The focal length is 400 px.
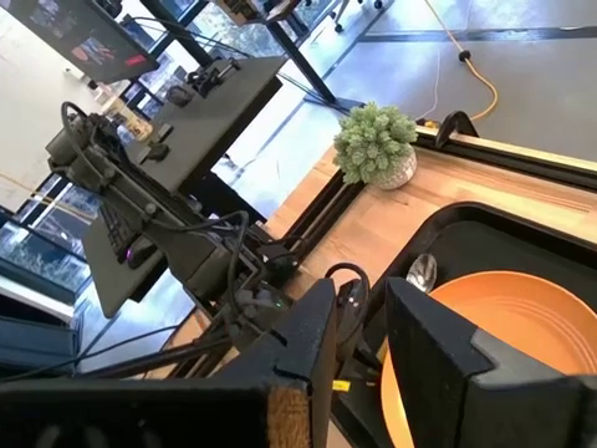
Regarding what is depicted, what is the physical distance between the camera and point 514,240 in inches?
20.15

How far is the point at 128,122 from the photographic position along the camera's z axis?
4.388 feet

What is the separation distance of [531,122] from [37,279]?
3704mm

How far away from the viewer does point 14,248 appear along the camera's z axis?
328.5 cm

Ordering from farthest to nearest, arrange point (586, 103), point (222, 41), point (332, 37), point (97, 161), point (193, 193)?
point (332, 37) > point (222, 41) > point (586, 103) > point (193, 193) > point (97, 161)

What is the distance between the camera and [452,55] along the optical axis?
2.33m

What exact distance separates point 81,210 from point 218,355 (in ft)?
9.50

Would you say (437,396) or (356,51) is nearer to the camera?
(437,396)

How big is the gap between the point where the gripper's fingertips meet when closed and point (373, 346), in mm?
482

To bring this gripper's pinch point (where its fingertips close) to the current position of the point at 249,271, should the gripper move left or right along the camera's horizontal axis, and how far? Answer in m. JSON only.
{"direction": "left", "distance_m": 0.073}

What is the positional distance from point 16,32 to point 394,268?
3023 mm

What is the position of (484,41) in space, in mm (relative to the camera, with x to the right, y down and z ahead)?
(1058, -1037, 2212)

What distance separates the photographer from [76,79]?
280.3cm

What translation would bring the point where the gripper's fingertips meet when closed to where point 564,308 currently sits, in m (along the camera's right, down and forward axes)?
(0.265, 0.071, 0.300)

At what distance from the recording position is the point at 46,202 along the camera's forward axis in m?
3.05

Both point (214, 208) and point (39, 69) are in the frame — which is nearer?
point (214, 208)

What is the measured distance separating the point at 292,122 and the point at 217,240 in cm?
274.4

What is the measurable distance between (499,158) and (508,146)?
24 millimetres

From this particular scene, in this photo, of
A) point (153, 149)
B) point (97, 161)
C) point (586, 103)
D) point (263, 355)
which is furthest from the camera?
point (586, 103)

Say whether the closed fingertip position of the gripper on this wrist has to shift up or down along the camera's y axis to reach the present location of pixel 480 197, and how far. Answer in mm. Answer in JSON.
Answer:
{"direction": "up", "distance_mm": 59}

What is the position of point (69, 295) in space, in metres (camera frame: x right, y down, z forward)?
(-1.945, 0.609, 3.551)

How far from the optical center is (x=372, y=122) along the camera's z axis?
639 millimetres

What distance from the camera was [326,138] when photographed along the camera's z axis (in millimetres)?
2645

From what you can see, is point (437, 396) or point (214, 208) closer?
point (437, 396)

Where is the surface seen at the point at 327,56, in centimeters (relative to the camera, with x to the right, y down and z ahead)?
(25.7, -144.1, 345.9)

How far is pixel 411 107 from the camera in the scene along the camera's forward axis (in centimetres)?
229.4

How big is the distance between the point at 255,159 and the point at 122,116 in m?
1.81
